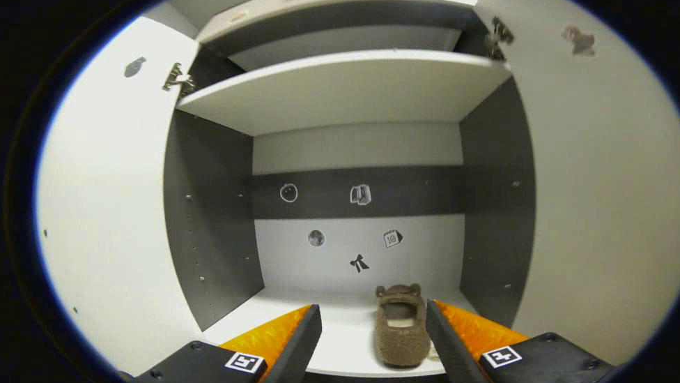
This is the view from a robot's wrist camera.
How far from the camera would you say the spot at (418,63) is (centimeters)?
21.4
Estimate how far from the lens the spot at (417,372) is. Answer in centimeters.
19.3
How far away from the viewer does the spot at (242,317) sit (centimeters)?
35.8
